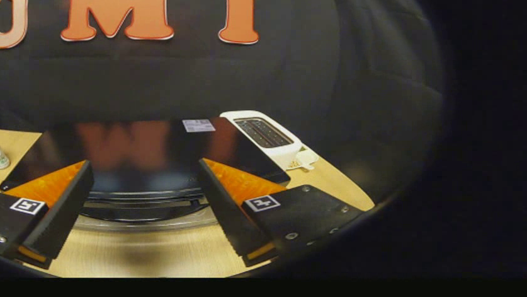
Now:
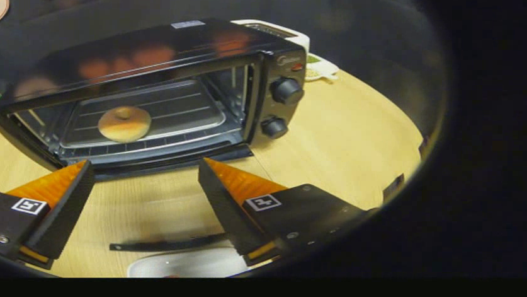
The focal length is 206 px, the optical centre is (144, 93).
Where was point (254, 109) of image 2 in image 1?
hidden
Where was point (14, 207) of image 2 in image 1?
on the gripper
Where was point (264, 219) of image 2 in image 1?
on the gripper
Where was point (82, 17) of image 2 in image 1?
[93, 70]
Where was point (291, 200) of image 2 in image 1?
on the gripper
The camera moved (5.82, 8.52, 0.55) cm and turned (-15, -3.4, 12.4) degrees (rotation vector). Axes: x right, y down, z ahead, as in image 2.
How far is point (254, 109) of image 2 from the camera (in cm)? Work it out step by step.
In image 1: hidden, so can't triangulate
Estimated depth ≈ 22.9 cm
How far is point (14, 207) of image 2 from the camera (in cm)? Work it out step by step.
In image 1: it moves with the camera, so can't triangulate
Estimated depth ≈ 6.7 cm
